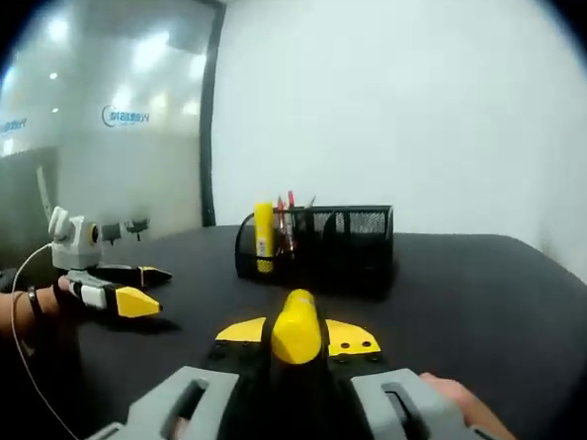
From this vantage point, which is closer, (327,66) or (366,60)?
(366,60)

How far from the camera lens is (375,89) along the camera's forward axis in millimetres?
528

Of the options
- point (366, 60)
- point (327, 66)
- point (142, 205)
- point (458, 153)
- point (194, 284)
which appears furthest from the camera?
point (142, 205)

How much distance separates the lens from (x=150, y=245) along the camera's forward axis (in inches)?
22.59

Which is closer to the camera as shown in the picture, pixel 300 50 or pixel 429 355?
pixel 429 355

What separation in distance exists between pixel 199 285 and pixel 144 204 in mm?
698

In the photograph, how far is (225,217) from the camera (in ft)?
3.182

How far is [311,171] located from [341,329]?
649 millimetres

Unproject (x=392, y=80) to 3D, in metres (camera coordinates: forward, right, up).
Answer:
(0.489, 0.304, 0.436)

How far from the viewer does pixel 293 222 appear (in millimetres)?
369

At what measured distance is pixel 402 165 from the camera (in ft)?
1.752

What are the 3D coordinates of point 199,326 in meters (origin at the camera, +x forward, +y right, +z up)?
(0.179, -0.098, -0.109)

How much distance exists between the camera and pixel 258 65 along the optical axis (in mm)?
749

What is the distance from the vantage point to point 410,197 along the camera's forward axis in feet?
1.760

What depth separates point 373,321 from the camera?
17.5 cm

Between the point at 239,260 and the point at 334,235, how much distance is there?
156mm

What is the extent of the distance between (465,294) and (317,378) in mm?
205

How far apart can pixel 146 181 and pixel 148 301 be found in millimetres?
814

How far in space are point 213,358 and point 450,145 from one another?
0.659m

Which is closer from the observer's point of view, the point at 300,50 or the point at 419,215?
the point at 419,215

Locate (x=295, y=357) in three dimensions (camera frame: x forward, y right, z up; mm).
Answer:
(90, 1, -70)

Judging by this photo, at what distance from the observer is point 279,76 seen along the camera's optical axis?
2.307ft

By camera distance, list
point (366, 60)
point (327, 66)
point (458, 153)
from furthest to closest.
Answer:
1. point (327, 66)
2. point (366, 60)
3. point (458, 153)
